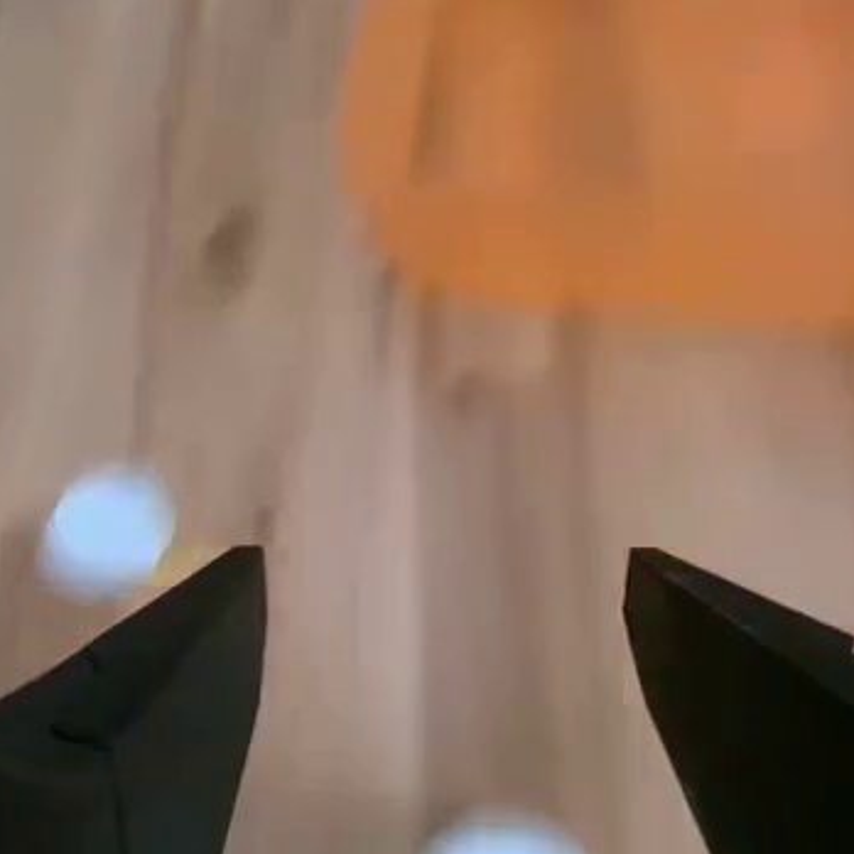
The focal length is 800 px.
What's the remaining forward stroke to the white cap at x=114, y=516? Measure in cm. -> Approximately 12.8 centimetres.
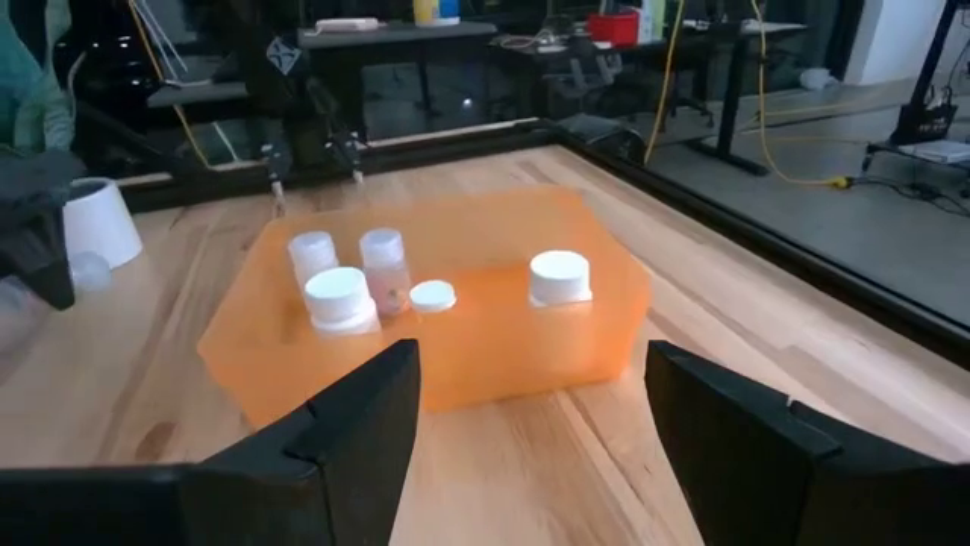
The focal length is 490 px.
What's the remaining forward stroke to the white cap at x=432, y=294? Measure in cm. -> Approximately 17.0 centimetres.
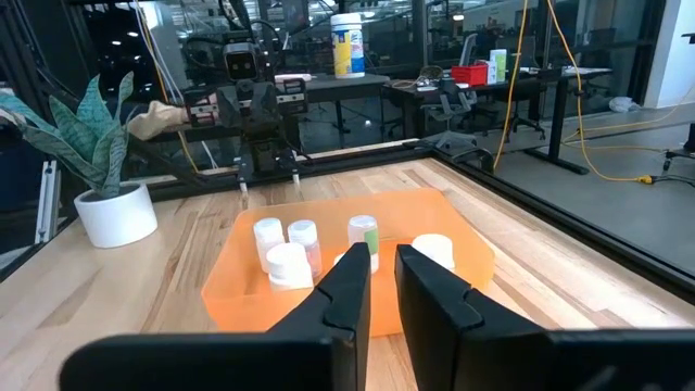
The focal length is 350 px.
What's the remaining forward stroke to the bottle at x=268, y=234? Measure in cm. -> Approximately 25.3 centimetres.
